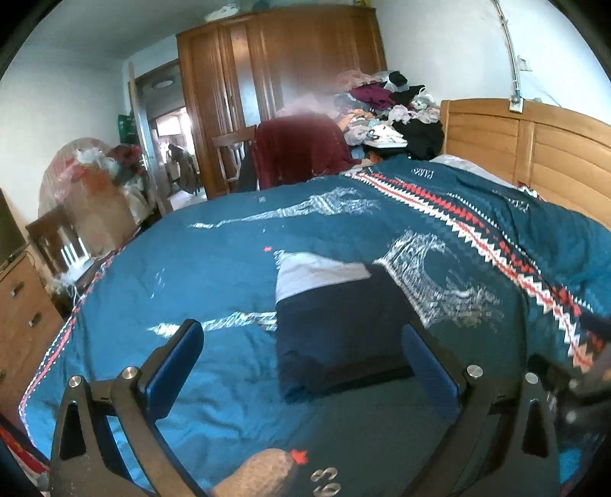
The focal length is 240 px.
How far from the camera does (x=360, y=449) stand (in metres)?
0.216

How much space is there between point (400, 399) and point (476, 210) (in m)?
0.652

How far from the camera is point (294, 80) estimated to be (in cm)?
167.3

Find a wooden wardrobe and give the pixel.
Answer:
[275,88]

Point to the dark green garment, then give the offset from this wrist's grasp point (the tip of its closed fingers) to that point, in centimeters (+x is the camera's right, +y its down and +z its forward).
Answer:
(382, 432), offset (10.0, 19.7, 10.0)

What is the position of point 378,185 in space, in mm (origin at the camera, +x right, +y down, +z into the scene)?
(349, -332, 1062)

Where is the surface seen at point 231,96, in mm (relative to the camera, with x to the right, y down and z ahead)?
(-659, -1408, 1663)

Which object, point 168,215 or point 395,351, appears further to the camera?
point 168,215

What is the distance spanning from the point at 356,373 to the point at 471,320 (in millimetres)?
245

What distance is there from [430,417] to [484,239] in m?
0.545

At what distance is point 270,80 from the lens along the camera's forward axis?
165.0cm

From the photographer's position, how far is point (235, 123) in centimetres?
179.8

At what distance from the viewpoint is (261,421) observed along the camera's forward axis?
27.1cm

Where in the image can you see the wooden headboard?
[535,153]

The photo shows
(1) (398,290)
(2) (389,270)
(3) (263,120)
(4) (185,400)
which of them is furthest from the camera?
(3) (263,120)

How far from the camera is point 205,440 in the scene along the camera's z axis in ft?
0.774

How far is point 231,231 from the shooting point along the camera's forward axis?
0.842 m

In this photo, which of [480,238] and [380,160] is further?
[380,160]

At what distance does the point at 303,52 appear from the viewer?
153.5cm

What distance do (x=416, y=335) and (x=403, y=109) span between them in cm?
176.6

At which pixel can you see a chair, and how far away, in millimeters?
(302, 153), 1483 millimeters
